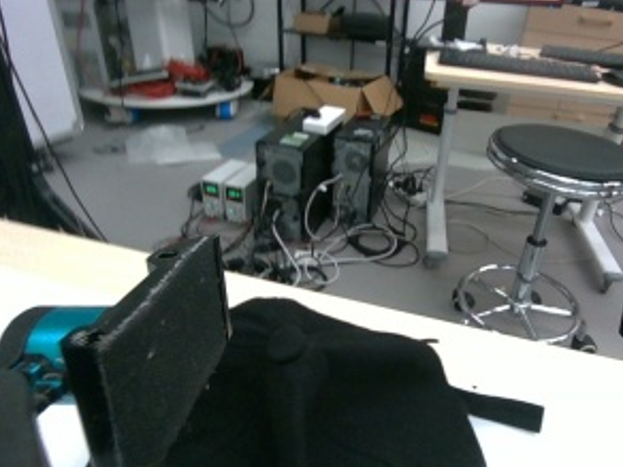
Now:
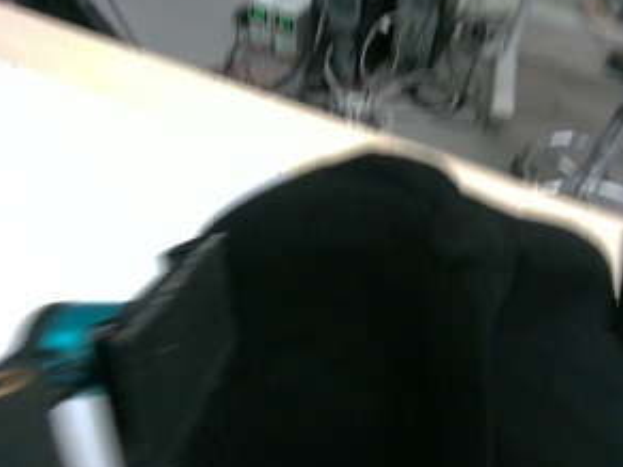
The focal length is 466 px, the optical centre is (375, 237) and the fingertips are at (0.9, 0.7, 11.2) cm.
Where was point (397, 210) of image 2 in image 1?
[256, 335]
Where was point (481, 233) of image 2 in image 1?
[295, 341]
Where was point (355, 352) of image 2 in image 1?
[232, 437]
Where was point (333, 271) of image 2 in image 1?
[216, 382]
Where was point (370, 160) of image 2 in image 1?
[249, 303]
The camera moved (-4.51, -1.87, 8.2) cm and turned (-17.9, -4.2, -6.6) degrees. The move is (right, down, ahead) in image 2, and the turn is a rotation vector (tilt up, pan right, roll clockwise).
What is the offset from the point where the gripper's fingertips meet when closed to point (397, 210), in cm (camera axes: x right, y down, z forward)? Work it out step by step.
Same point in image 1: (256, 335)
Lens distortion: small
With the camera's turn undone = (256, 335) rotated by (17.9, 4.2, 6.6) degrees = (291, 176)
Disparity in x = 291 − 397 = -106 px
Pixels from centre = 291 − 375 = -84 px
Depth = (focal length × move right − pixels from centre × move ahead) ÷ disparity = (466 × (-4.51) − (-84) × 8.2) ÷ (-106) = (-2101.66 − (-688.8)) ÷ (-106) = -1412.86 ÷ (-106) = 13.3 cm
Right of the camera = (x − centre x) × depth ÷ focal length = (397 − 375) × 13.3 ÷ 466 = 0.6 cm
Down from the camera = (y − centre y) × depth ÷ focal length = (210 − 237) × 13.3 ÷ 466 = -0.8 cm
Offset = (right, down, depth) − fingertips = (0.6, -0.8, 13.3) − (0.9, 0.7, 11.2) = (-0.3, -1.5, 2.1) cm
Between the fingers? no
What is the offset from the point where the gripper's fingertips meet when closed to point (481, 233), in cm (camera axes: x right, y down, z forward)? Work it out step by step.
Same point in image 1: (295, 341)
Lens distortion: small
With the camera's turn undone = (295, 341) rotated by (17.9, 4.2, 6.6) degrees = (328, 186)
Disparity in x = 328 − 481 = -153 px
Pixels from centre = 328 − 375 = -47 px
Depth = (focal length × move right − pixels from centre × move ahead) ÷ disparity = (466 × (-4.51) − (-47) × 8.2) ÷ (-153) = (-2101.66 − (-385.4)) ÷ (-153) = -1716.26 ÷ (-153) = 11.2 cm
Right of the camera = (x − centre x) × depth ÷ focal length = (481 − 375) × 11.2 ÷ 466 = 2.5 cm
Down from the camera = (y − centre y) × depth ÷ focal length = (233 − 237) × 11.2 ÷ 466 = -0.1 cm
Offset = (right, down, depth) − fingertips = (2.5, -0.1, 11.2) − (0.9, 0.7, 11.2) = (1.6, -0.8, 0.0) cm
Between the fingers? yes
